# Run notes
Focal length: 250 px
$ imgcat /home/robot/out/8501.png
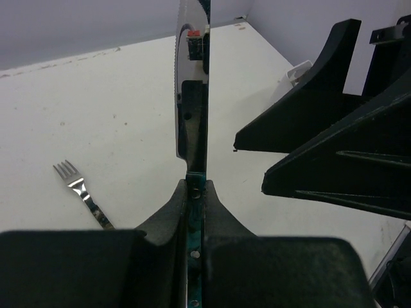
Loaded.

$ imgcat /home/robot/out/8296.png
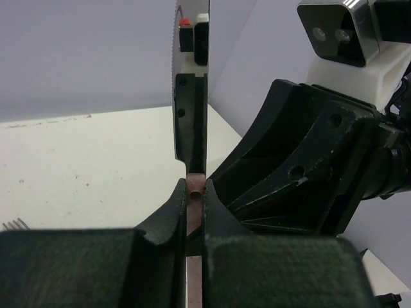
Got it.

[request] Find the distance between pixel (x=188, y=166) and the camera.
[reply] 12.9 centimetres
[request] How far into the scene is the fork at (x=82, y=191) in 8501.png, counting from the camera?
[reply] 38.1 centimetres
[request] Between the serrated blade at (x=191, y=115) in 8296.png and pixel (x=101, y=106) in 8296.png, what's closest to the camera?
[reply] the serrated blade at (x=191, y=115) in 8296.png
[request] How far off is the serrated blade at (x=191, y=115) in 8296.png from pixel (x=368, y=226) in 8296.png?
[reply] 77.4 centimetres
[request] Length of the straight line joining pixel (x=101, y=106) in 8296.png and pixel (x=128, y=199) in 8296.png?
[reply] 31.1 centimetres
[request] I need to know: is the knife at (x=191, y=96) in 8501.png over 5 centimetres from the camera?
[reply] yes
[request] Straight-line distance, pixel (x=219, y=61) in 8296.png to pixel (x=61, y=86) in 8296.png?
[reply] 51.7 centimetres
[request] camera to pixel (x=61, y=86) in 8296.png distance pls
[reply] 57.7 centimetres
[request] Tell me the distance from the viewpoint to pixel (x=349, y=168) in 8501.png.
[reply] 11.6 centimetres
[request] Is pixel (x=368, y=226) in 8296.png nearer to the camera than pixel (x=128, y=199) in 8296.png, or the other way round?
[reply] pixel (x=128, y=199) in 8296.png
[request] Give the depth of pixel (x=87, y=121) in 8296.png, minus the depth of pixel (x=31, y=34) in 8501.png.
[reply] 12.9 centimetres
